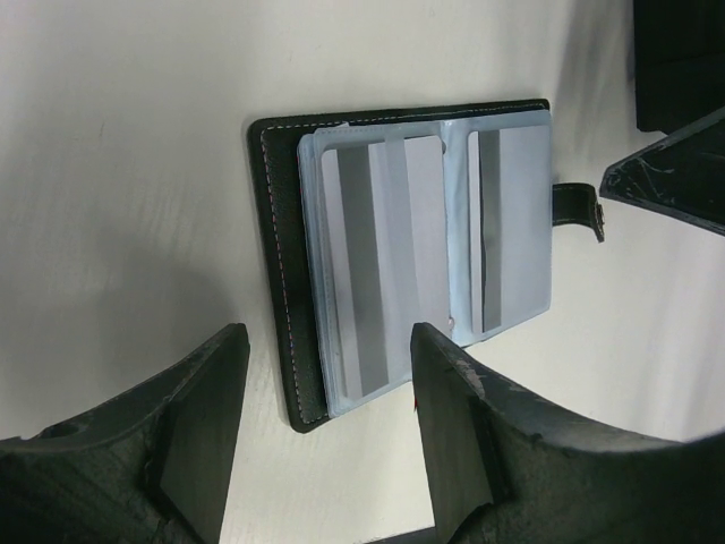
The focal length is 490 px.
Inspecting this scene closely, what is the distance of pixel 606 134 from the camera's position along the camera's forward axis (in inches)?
11.14

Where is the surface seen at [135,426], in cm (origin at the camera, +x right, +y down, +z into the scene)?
(-3.5, 2.4, 7.3)

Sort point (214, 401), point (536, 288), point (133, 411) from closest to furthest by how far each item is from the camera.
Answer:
1. point (133, 411)
2. point (214, 401)
3. point (536, 288)

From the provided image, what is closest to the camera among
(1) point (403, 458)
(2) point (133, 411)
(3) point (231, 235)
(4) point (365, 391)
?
(2) point (133, 411)

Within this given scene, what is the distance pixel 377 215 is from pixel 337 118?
35 mm

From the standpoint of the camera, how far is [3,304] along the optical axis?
4.28 inches

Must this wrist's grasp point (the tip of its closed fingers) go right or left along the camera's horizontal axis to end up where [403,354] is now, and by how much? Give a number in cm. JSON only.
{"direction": "right", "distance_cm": 2.6}

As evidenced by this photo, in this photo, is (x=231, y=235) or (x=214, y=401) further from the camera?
(x=231, y=235)

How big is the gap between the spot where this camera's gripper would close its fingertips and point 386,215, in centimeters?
4.7

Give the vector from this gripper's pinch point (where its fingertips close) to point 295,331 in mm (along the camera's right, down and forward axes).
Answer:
(-11, 0, 7)

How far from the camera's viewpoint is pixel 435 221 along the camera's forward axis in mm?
187

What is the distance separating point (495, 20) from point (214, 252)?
0.15 meters

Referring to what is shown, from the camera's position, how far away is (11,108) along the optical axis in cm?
10.5

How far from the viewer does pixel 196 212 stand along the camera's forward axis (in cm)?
13.6

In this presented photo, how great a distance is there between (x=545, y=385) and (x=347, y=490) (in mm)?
142

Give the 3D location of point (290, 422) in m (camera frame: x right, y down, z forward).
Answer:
(-0.025, 0.052, 0.167)

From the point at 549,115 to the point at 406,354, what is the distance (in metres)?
0.13

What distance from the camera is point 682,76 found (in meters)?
0.27

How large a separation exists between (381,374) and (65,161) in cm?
12.0

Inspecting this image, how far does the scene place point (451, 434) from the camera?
100mm

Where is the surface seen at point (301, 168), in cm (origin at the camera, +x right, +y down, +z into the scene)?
(-1.8, -3.1, 14.4)

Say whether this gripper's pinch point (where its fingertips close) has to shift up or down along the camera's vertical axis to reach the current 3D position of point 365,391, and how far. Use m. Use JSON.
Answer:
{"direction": "down", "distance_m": 0.023}

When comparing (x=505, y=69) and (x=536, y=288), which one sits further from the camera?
(x=536, y=288)

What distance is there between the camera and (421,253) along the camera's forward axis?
0.18 m

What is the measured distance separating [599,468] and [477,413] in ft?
0.13

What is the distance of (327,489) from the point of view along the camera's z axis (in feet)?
0.61

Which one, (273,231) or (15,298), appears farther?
(273,231)
